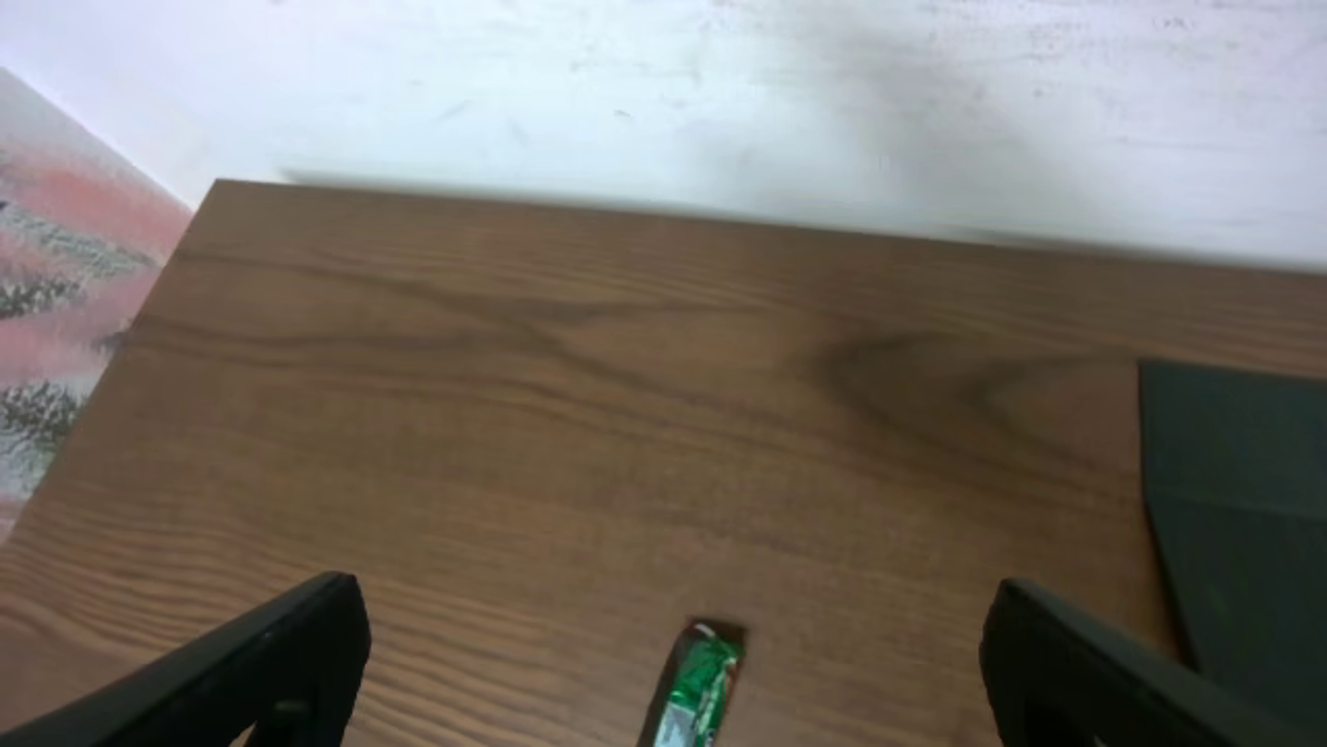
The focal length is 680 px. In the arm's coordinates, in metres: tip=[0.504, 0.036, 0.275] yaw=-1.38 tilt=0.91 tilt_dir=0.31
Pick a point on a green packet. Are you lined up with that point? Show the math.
Green packet: at (693, 694)
Where the gripper would land if lowered vertically: (745, 672)
Gap right in the image: about -0.024 m
Gap up in the image: about -0.011 m
Image right, in the arm's axes = (cos(yaw), sin(yaw)) = (cos(-1.38), sin(-1.38)) = (0.190, -0.982)
Image up, in the arm's axes = (-sin(yaw), cos(yaw)) = (0.982, 0.190)
Move = gap right * image right + gap up * image up = -0.024 * (0.190, -0.982) + (-0.011) * (0.982, 0.190) = (-0.015, 0.021) m
Target = tip + move = (0.504, 0.036) + (-0.015, 0.021) = (0.489, 0.057) m
Length of the move = sqrt((-0.015)^2 + 0.021^2) = 0.026 m
Lined up (within 0.02 m)? 0.026 >= 0.02, so no
